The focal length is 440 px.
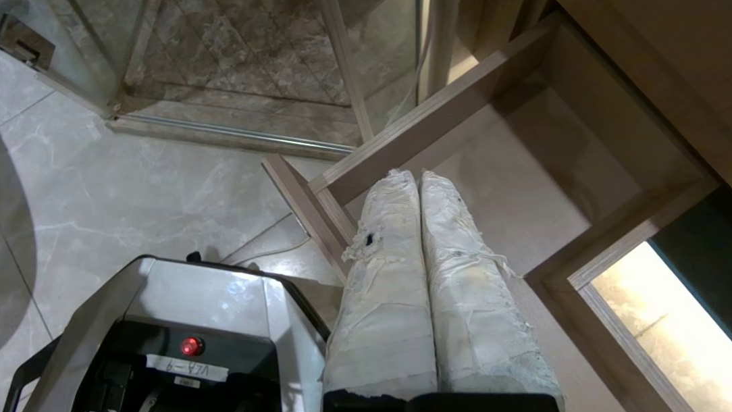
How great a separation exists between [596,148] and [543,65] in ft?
0.454

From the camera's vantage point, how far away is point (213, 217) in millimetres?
919

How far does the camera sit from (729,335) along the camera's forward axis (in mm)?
575

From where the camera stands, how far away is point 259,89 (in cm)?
94.8

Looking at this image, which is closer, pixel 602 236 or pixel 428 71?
pixel 602 236

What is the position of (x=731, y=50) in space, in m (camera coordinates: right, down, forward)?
(0.287, -0.122, 0.336)

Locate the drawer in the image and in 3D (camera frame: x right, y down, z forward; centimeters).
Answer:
[518,170], at (21.5, -5.0, 61.2)

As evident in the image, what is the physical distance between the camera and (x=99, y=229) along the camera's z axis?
940mm

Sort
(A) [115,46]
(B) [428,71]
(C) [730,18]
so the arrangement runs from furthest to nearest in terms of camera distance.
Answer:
(A) [115,46]
(B) [428,71]
(C) [730,18]

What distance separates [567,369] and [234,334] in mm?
455

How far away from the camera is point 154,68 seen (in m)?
0.991

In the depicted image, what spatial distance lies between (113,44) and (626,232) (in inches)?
39.17

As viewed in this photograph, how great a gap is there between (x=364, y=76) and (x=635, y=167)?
389 millimetres

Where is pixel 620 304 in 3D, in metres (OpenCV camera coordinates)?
(0.473, 0.183, 0.798)

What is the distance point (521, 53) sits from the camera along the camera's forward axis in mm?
551

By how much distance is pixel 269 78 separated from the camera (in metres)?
0.951

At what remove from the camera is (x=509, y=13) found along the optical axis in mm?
571

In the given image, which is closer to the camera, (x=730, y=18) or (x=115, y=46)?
(x=730, y=18)
